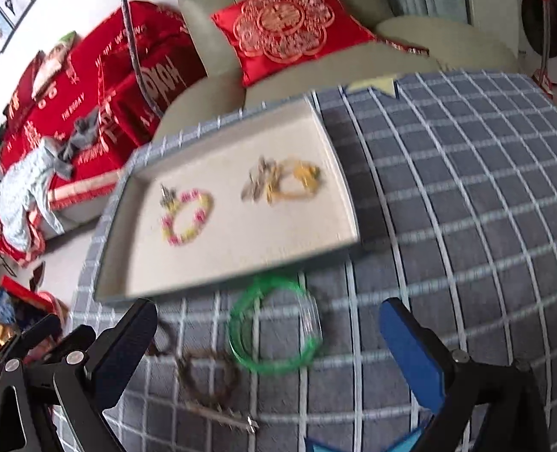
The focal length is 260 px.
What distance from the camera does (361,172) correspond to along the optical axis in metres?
0.25

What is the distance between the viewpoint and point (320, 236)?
0.22 meters

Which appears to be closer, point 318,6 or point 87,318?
point 87,318

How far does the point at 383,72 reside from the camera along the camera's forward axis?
464mm

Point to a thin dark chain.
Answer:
(205,383)

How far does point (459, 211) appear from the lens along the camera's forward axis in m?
0.19

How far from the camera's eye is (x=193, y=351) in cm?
20.6

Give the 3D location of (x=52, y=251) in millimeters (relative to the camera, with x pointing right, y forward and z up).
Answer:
(-1924, 1629, -223)

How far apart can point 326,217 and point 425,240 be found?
0.294 ft

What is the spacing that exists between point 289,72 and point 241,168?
1.555 feet

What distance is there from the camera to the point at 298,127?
1.025 feet

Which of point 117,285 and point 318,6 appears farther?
point 318,6

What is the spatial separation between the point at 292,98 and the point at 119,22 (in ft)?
4.57

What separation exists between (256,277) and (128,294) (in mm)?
179

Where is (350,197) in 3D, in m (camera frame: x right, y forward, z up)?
(0.056, 0.199, 0.022)

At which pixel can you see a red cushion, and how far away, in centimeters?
(286, 24), 60.0 centimeters

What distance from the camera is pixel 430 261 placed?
178mm

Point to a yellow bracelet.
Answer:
(295, 180)

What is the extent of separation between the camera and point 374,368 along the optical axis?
154mm

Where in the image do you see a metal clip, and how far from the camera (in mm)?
(257, 183), 277 mm

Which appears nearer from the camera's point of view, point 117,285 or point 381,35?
point 117,285

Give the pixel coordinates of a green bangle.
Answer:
(274,327)

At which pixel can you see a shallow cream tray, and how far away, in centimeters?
(119, 277), 28.6 centimeters
